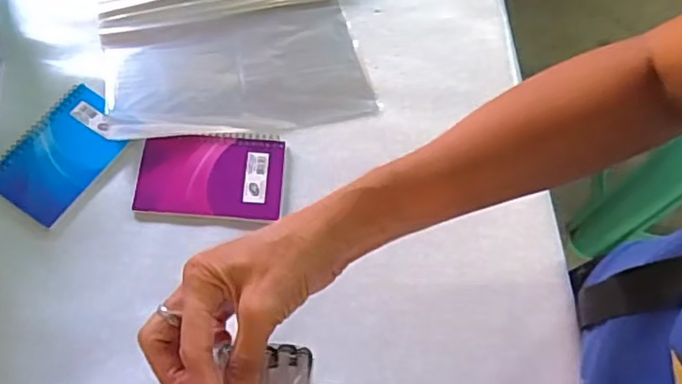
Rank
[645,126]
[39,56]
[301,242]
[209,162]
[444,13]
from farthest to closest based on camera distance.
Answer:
1. [444,13]
2. [39,56]
3. [209,162]
4. [645,126]
5. [301,242]

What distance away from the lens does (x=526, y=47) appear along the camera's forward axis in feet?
6.066

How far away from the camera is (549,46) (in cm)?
185.3

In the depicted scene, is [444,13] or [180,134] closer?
[180,134]

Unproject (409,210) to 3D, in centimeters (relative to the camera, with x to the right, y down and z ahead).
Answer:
(3.9, 1.1, 37.2)

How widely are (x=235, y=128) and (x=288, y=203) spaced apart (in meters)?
0.088

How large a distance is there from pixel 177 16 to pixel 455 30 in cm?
29.8

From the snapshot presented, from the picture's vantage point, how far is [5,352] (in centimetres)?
47.3

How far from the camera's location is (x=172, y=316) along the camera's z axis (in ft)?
1.185

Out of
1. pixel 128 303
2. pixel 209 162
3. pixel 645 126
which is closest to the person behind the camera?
pixel 645 126

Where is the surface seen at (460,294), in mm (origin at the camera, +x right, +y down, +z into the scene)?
(97, 84, 535)

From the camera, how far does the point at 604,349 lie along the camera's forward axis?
0.448 meters

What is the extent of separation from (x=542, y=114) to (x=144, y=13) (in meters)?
0.443

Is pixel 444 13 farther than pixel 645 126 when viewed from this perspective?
Yes

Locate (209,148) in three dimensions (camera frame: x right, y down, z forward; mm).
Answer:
(-123, -40, 564)

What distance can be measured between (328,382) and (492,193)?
0.676 feet

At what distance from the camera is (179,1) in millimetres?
644

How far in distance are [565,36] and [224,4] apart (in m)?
1.464

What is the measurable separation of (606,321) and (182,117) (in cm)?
38.5

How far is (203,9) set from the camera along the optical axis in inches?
25.51

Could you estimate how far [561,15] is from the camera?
1868mm

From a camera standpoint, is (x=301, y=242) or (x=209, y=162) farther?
(x=209, y=162)

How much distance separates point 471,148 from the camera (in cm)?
38.0
